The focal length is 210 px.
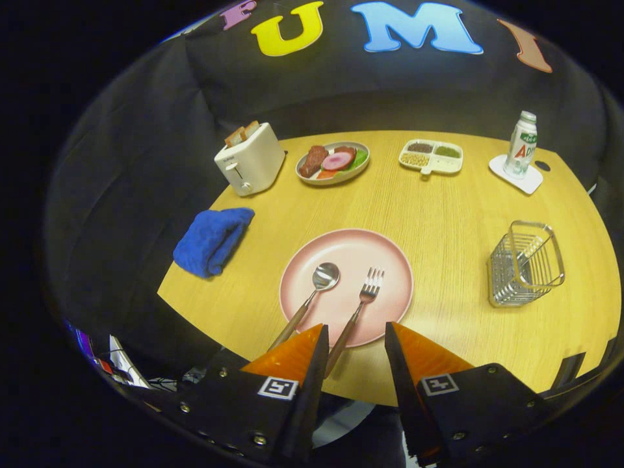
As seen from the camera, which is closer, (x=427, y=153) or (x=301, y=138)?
(x=427, y=153)

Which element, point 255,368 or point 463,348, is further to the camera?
point 463,348

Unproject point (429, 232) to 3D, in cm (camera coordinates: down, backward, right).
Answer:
(-0.5, -32.4, 19.8)

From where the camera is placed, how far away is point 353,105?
2.082 ft

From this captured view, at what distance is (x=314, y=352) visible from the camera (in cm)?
10.1

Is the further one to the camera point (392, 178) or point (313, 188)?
point (313, 188)

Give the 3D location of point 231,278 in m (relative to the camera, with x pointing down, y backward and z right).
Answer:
(0.099, -0.404, -0.168)

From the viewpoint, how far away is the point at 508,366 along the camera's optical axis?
0.411ft

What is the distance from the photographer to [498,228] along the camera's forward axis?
272mm

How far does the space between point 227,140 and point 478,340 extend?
710 mm

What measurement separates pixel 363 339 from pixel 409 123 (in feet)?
2.515

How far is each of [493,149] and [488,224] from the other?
1.286 feet

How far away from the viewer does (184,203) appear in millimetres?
794

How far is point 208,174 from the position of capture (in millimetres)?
868

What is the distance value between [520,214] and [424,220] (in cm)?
21.6

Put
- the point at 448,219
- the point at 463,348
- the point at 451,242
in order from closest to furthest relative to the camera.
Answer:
1. the point at 463,348
2. the point at 451,242
3. the point at 448,219

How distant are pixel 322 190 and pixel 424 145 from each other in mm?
341

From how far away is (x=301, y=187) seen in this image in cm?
53.4

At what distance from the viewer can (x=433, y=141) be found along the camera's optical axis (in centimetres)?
50.5

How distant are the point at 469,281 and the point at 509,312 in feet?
0.291

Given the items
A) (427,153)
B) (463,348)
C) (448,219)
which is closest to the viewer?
(463,348)

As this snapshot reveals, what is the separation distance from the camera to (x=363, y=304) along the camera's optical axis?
0.275m

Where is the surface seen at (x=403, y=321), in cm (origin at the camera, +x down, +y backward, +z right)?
(13.5, -24.3, 11.8)
